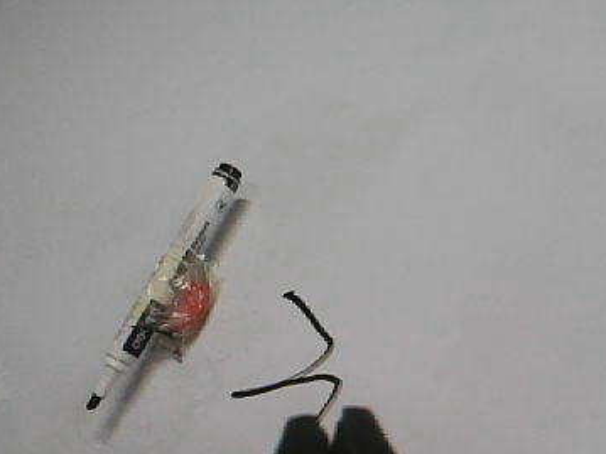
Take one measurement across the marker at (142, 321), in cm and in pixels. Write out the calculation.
Actual span ≈ 14.2 cm
Edge pixels: (91, 408), (234, 168)
Span in pixels = sqrt((234 - 91)^2 + (408 - 168)^2) = 279 px
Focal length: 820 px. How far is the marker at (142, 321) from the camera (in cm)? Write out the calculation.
Depth = focal length * actual span / span in pixels = 820 * 14.2 / 279 = 41.7 cm
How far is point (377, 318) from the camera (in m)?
0.357
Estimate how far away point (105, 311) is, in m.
0.465
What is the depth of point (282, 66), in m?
0.484
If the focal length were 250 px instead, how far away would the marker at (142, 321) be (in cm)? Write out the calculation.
Depth = focal length * actual span / span in pixels = 250 * 14.2 / 279 = 12.7 cm
